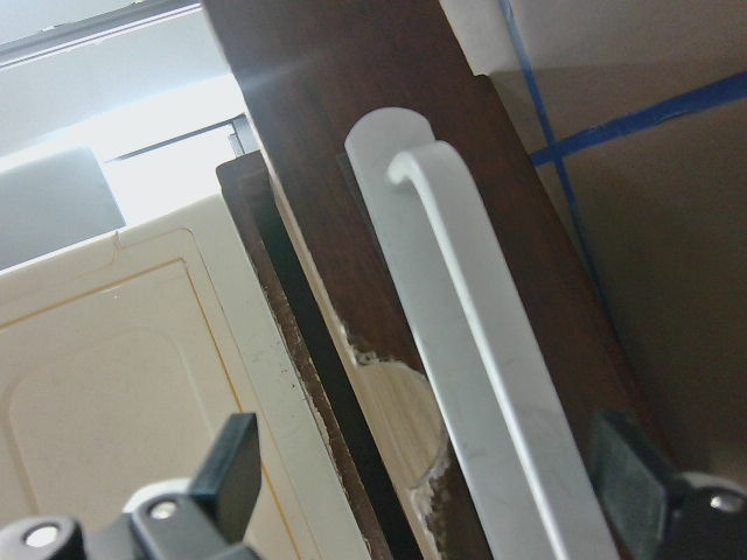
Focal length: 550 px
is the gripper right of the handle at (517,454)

Nope.

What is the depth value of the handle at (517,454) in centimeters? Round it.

Roughly 14cm.

